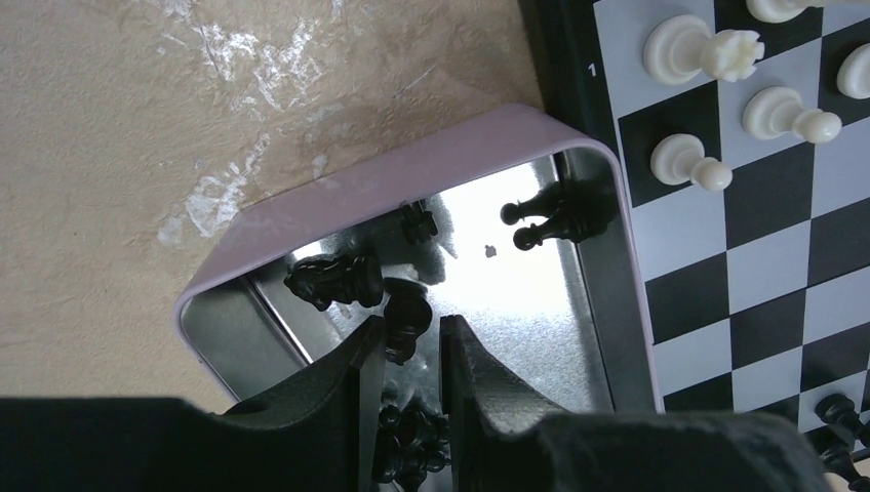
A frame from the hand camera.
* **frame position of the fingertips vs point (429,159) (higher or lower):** lower
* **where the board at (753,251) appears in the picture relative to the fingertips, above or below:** above
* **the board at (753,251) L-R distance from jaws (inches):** 4.8 right
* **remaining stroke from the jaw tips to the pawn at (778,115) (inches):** 1.4
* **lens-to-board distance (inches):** 6.3
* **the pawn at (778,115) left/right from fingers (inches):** 4.2 right
